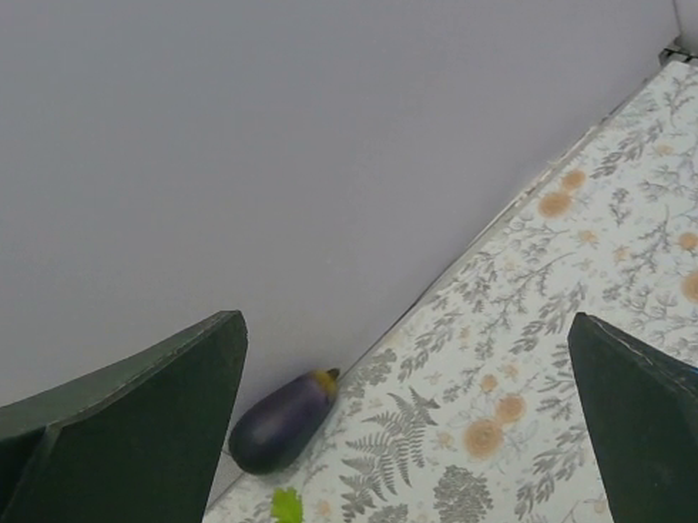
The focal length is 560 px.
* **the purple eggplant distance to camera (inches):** 24.4
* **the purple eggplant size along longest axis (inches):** 5.9
